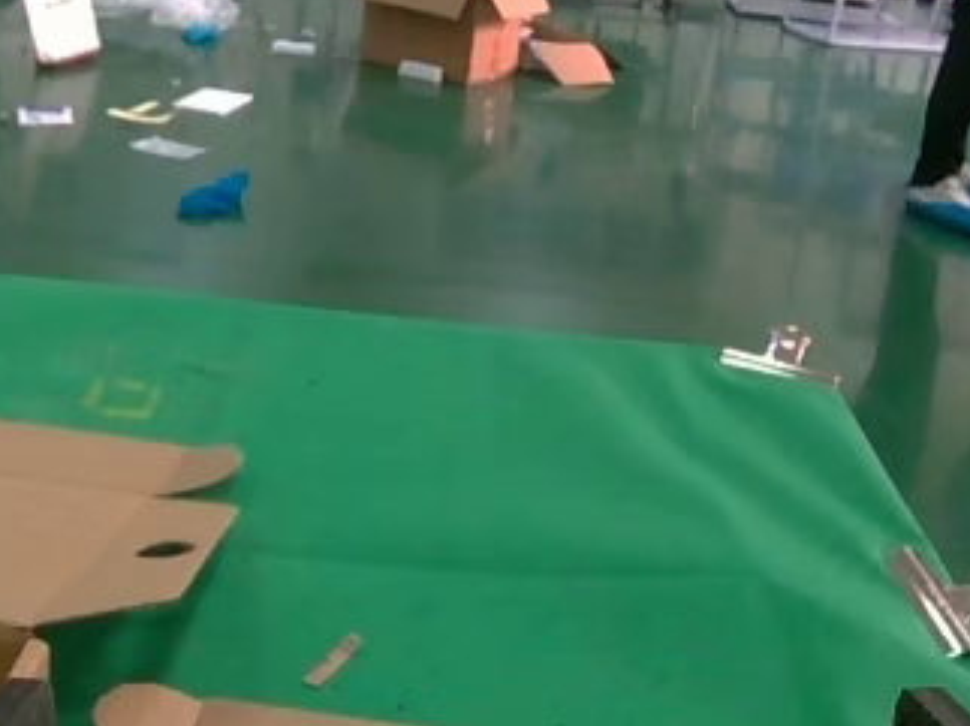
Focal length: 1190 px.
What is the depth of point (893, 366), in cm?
254.7
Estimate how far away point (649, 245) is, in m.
3.079
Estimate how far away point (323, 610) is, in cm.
51.5
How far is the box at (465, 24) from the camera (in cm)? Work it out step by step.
Real span ≈ 60.5 cm
Opposite edges: (365, 11), (523, 32)
Apparent span = sqrt((523 - 365)^2 + (32 - 11)^2) = 159 px
Distance = focal length * real span / apparent span = 1190 * 60.5 / 159 = 452.8 cm
